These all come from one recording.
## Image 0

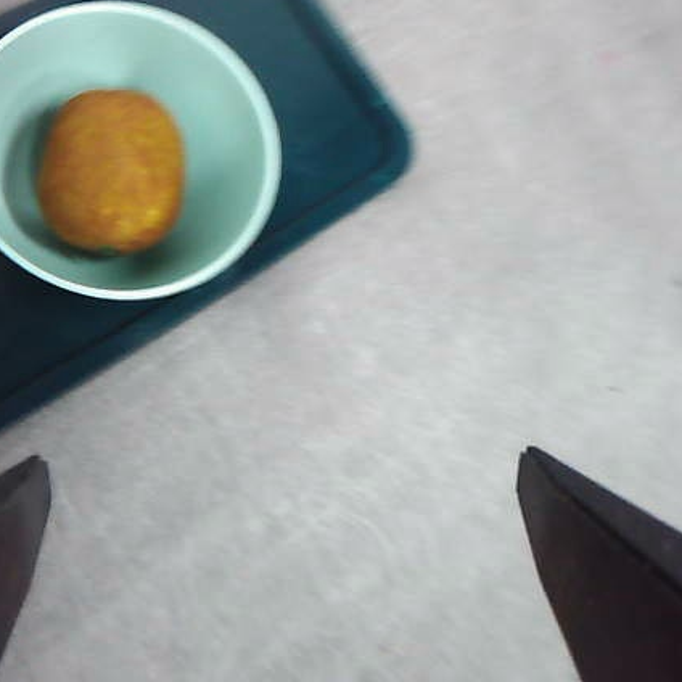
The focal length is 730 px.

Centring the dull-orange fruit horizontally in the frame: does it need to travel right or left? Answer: Right.
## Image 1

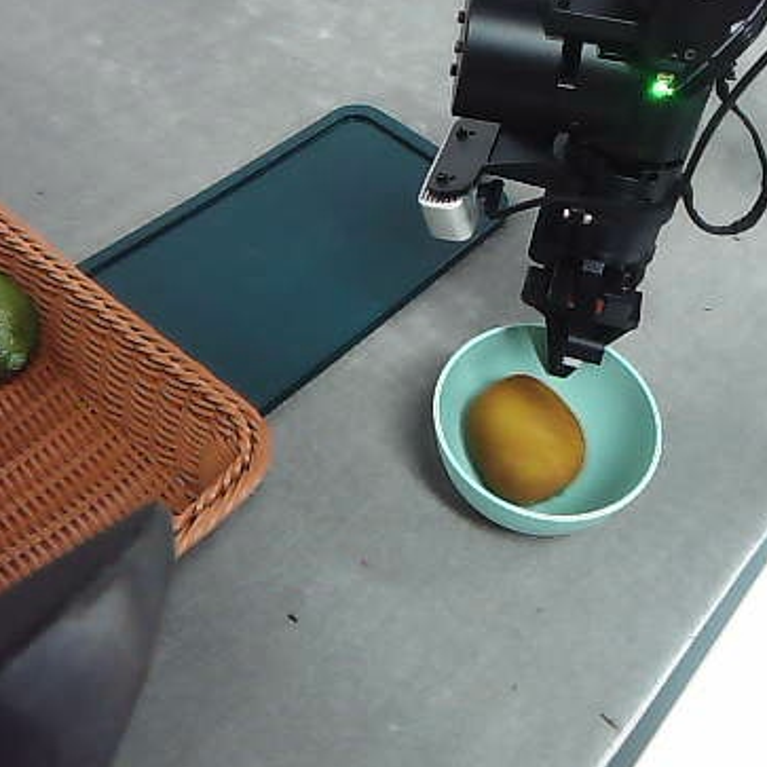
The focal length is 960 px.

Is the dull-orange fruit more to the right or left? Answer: Right.
